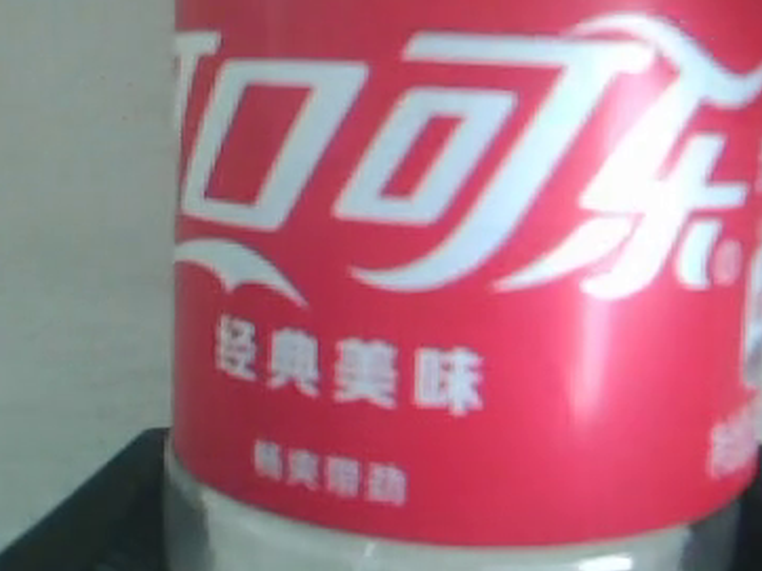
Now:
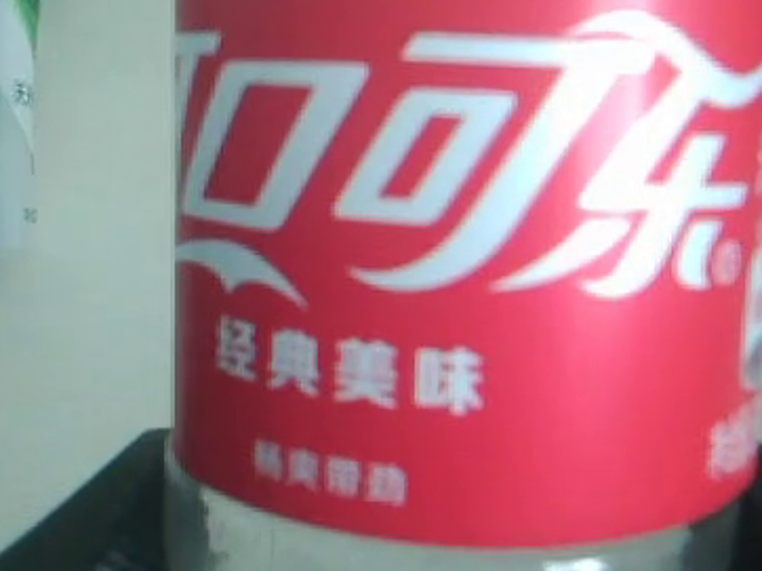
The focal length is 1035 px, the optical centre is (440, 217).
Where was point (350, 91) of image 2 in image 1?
moved
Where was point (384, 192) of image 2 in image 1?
moved
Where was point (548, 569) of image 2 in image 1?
moved
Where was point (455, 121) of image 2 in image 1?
moved
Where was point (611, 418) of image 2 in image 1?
moved
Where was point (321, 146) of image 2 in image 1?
moved
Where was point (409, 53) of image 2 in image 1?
moved
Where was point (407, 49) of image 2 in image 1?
moved
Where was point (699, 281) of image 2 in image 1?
moved
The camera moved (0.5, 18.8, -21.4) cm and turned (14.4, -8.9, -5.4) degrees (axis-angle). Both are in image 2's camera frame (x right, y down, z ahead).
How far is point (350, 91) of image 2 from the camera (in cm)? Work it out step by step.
Same point in image 1: it moved, so can't triangulate
Estimated depth ≈ 7.5 cm
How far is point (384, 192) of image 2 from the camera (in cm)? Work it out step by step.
Same point in image 1: it moved, so can't triangulate
Estimated depth ≈ 7.5 cm
